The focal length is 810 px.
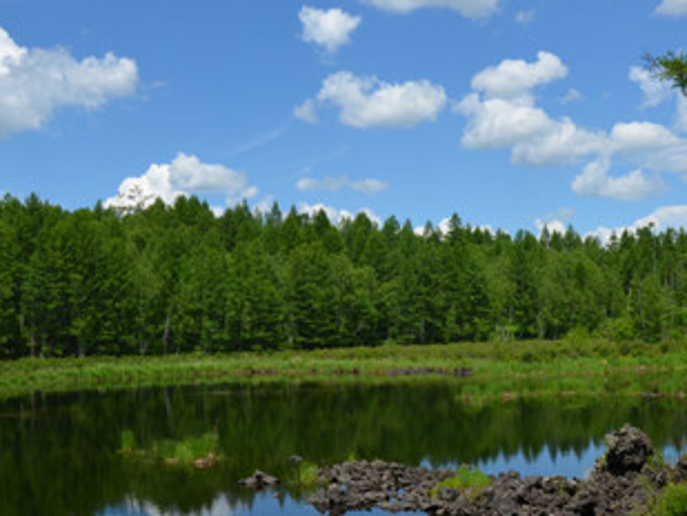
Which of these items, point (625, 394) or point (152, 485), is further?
point (625, 394)

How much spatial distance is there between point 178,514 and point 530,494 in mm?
11350

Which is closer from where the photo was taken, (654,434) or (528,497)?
(528,497)

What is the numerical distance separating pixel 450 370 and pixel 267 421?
3330cm

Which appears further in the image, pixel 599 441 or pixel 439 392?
pixel 439 392

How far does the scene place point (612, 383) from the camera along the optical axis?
57402 mm

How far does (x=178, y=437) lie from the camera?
40.5 meters

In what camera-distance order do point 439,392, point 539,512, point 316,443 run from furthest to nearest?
point 439,392 > point 316,443 > point 539,512

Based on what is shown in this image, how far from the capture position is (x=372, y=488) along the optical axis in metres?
29.1

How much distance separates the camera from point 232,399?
188ft

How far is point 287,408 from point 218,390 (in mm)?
13595

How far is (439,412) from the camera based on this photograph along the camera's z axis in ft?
158

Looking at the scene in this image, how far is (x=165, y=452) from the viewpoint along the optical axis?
3607 cm

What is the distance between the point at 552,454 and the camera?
34.0m

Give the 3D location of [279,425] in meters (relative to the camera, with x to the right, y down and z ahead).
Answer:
(-3.37, 9.01, 44.14)

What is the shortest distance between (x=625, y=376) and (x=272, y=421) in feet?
98.5

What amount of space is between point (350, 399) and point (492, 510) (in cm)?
3093

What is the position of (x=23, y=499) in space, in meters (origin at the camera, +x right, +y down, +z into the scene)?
(-11.23, 8.52, 29.82)

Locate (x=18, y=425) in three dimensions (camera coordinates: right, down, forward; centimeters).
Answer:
(-1780, 926, 4655)

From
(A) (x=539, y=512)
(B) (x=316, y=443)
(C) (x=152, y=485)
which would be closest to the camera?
(A) (x=539, y=512)

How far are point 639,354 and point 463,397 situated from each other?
83.3ft

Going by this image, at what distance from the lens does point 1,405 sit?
57525 millimetres

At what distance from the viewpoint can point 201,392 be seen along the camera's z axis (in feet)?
206
